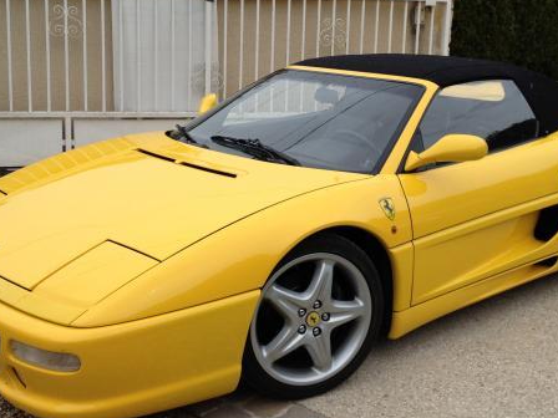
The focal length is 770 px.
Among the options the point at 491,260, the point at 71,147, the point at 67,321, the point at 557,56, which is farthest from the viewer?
the point at 557,56

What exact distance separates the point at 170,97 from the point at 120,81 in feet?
1.42

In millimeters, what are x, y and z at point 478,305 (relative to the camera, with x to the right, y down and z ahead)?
(1068, 516, 4062)

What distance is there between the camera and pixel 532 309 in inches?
158

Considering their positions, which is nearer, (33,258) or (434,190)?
(33,258)

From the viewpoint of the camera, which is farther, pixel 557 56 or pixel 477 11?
pixel 557 56

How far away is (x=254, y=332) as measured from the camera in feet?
9.41

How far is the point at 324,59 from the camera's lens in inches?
170

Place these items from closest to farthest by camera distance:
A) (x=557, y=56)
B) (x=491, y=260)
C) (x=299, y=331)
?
1. (x=299, y=331)
2. (x=491, y=260)
3. (x=557, y=56)

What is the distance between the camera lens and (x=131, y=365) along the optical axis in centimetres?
255

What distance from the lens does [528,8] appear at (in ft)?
59.4

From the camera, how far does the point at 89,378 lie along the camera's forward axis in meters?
2.52

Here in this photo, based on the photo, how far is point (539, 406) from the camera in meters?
3.04

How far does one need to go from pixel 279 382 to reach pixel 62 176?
143cm

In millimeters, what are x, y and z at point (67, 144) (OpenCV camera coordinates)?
(-1677, -515, 6203)

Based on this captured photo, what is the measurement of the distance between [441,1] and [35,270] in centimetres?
534

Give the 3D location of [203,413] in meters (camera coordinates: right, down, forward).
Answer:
(-0.28, 0.78, 2.98)

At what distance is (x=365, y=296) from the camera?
314cm

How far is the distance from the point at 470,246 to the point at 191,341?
59.3 inches

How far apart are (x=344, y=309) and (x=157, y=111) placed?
3.84 meters

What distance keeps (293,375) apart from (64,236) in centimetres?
103

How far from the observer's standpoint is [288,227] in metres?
2.88

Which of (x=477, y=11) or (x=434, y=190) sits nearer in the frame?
(x=434, y=190)
